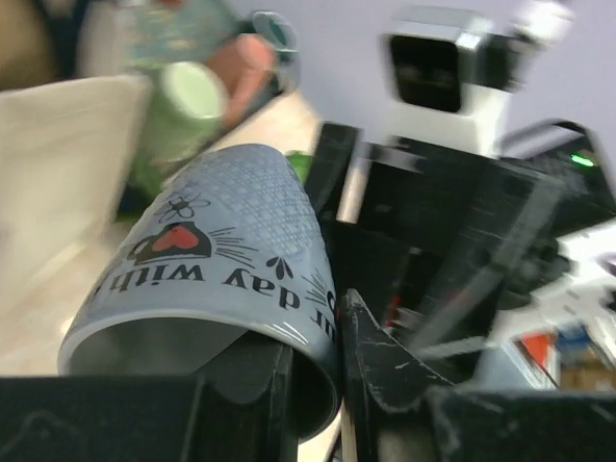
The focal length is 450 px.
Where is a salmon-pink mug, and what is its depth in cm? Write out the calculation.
Position in the image: (241, 63)
Endpoints: (210, 57), (258, 92)
Span in the image = √((258 − 210)² + (92 − 57)²) = 59 px
Physical span ≈ 7.7 cm
Depth = focal length × physical span / span in the image = 450 × 7.7 / 59 = 58.7 cm
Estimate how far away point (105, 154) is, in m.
0.309
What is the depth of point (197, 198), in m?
0.120
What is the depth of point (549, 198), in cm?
18.7
